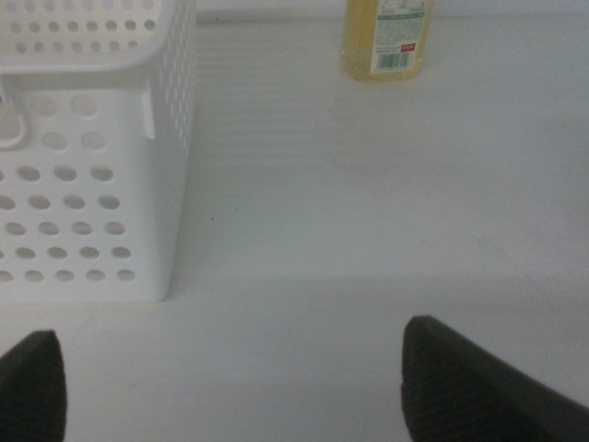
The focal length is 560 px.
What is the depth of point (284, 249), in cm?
32.0
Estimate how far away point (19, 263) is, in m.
0.273
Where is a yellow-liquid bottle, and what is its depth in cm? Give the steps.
Position in the image: (385, 32)
Opposite edges: (344, 41), (425, 41)
Size in the image = 425 − 344 = 81 px
Real size ≈ 6.5 cm
Distance from the camera = focal length × real size / size in the image = 560 × 6.5 / 81 = 44.9 cm
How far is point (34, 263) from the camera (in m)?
0.273
